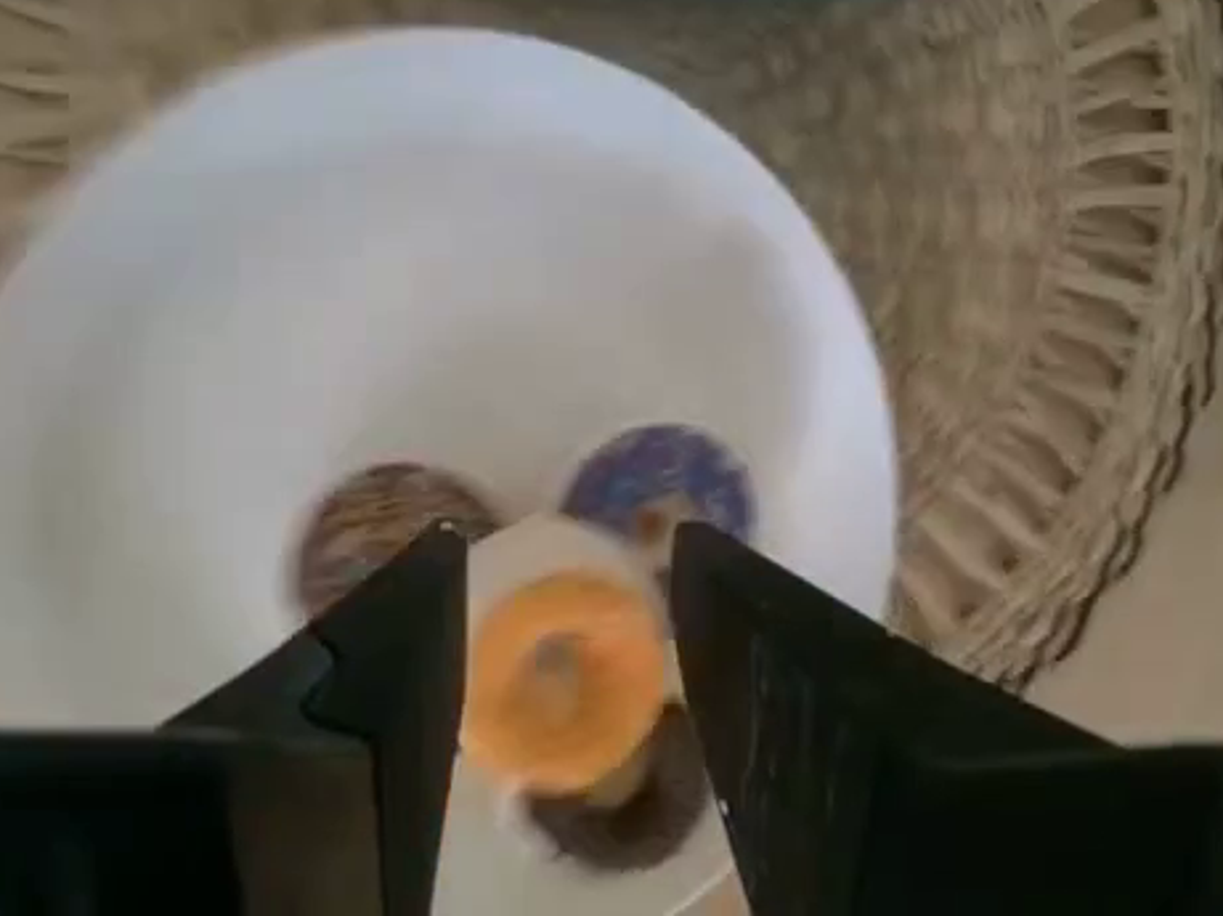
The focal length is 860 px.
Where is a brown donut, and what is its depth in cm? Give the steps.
Location: (367, 524)
Endpoints: (296, 562), (464, 483)
Apparent span = √((464 - 296)² + (562 - 483)²) = 186 px
Actual span ≈ 3.9 cm
Depth = focal length × actual span / apparent span = 860 × 3.9 / 186 = 18.0 cm
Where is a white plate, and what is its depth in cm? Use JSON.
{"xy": [309, 280], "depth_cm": 18.1}
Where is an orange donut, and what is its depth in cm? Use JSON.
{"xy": [561, 678], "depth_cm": 15.4}
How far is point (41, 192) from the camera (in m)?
0.171
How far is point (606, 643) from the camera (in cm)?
15.5
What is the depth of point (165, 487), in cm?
17.7
